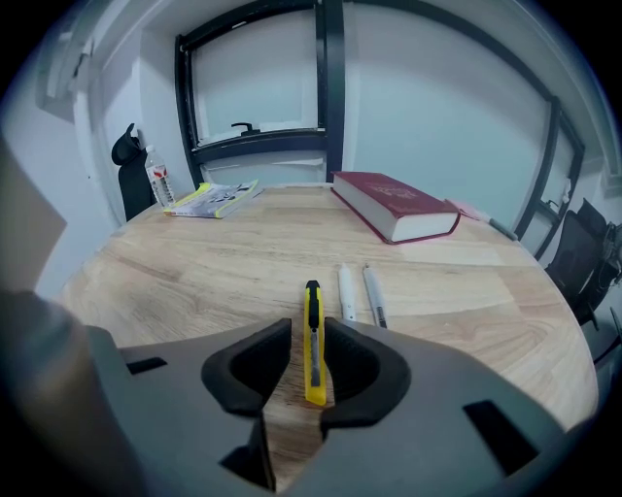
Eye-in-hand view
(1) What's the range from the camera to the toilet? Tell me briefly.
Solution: No toilet in view, so I can't say.
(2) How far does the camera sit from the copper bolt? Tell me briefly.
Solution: The camera can't see the copper bolt from here.
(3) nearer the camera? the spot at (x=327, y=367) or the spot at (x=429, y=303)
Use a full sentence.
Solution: The spot at (x=327, y=367) and the spot at (x=429, y=303) differ in depth, and the closer of them is the spot at (x=327, y=367).
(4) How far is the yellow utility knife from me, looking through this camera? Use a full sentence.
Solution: Seen from the camera, the yellow utility knife lies at a depth of 10.9 centimeters.
